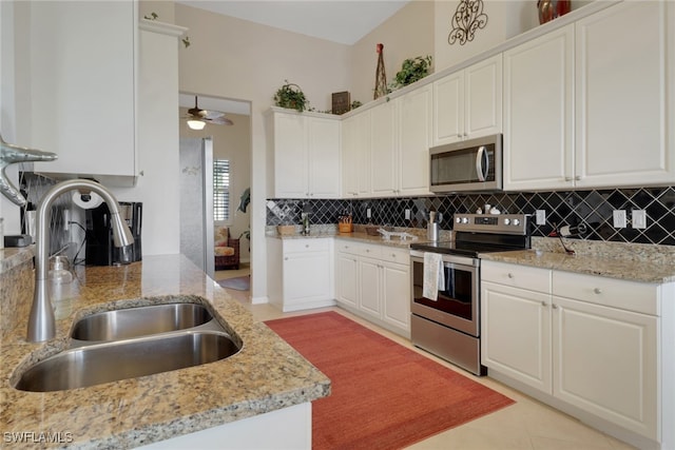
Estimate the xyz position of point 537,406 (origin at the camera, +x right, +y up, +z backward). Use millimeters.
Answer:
(1264, -1147, -2264)

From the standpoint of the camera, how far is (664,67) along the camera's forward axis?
1902 millimetres

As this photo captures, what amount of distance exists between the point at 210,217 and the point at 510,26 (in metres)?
3.65

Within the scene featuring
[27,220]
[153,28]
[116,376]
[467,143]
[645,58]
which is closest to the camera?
[116,376]

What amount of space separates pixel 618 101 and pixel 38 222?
2.74 meters

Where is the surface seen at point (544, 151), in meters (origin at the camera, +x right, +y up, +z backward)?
(1.44, 0.51, -2.48)

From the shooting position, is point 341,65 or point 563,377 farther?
point 341,65

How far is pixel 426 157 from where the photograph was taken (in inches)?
138

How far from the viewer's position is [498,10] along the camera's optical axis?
9.35 ft

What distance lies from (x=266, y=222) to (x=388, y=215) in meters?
1.63

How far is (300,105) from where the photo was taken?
15.1 ft

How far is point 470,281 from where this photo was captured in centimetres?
265

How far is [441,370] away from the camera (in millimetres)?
2760

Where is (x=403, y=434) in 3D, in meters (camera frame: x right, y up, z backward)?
(0.37, -1.17, -1.99)

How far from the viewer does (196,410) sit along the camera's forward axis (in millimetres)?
601

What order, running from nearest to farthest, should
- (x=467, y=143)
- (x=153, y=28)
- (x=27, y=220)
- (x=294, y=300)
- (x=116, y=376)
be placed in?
(x=116, y=376) < (x=27, y=220) < (x=153, y=28) < (x=467, y=143) < (x=294, y=300)

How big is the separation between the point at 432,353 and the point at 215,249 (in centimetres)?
544

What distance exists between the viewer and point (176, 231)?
2795mm

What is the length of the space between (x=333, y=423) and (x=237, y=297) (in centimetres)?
343

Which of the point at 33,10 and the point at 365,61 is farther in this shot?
the point at 365,61

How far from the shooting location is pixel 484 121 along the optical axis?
2896mm

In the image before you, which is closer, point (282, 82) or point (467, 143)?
point (467, 143)

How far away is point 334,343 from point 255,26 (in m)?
4.07
